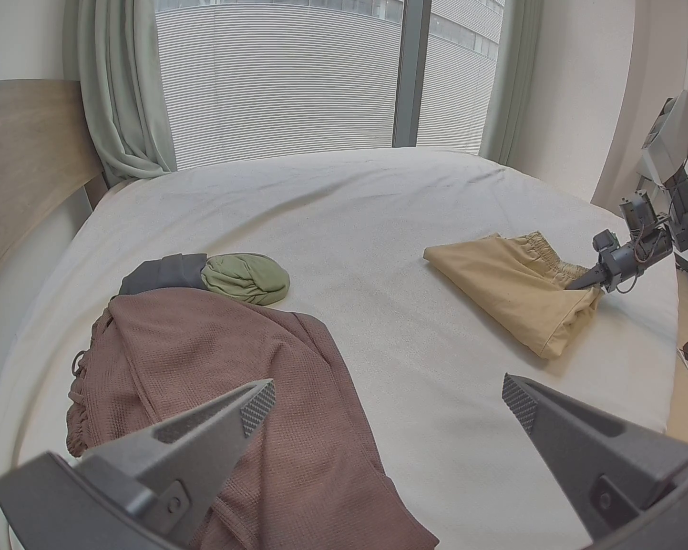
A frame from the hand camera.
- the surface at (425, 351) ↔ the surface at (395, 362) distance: 4.1 cm.
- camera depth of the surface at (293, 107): 109.4 cm.
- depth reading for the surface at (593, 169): 113.5 cm.
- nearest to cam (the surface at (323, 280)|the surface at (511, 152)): The surface at (323, 280).
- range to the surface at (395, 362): 27.3 cm.
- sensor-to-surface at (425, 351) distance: 28.3 cm.
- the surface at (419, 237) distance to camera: 48.4 cm.
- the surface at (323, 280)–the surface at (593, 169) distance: 211.2 cm.
